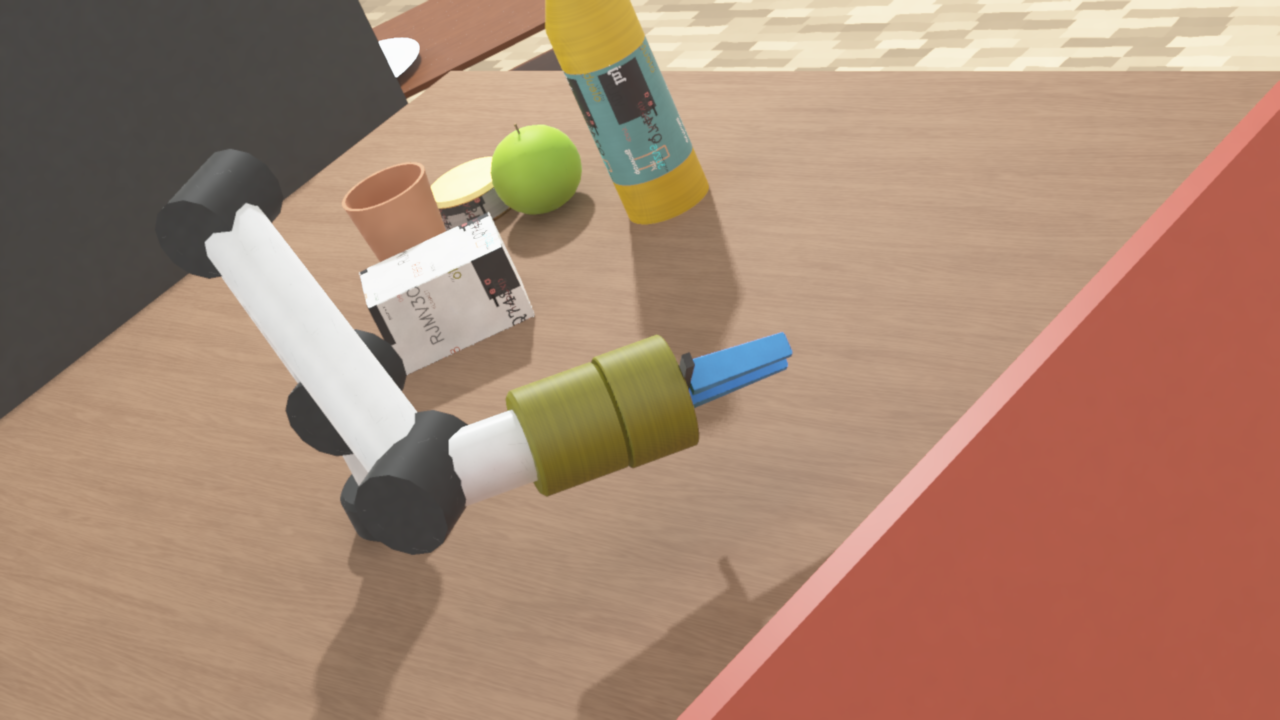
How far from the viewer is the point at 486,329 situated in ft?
6.660

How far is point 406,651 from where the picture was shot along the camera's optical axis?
166.7 cm

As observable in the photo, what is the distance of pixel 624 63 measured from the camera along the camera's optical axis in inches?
79.82

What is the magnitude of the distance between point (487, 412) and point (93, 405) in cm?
49.7

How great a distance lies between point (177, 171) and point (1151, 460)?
1.348 meters

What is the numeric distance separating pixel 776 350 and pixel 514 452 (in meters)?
0.187

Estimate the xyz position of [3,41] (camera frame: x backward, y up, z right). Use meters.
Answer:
(-2.396, 0.314, -0.627)

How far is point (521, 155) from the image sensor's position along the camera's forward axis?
7.087 feet

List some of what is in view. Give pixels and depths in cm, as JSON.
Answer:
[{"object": "can", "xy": [468, 194], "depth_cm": 222.0}, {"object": "cup", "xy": [394, 209], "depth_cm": 208.9}]

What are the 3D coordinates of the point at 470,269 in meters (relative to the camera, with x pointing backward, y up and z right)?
(-2.005, 0.075, -0.140)

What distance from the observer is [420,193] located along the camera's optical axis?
6.891 feet

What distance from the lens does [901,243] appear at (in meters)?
1.889

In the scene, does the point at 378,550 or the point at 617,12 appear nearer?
the point at 378,550

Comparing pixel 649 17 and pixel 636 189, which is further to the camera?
pixel 649 17

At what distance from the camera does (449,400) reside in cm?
196.4

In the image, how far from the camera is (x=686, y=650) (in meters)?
1.538

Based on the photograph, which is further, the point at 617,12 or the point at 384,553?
the point at 617,12

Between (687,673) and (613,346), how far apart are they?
46.6 centimetres
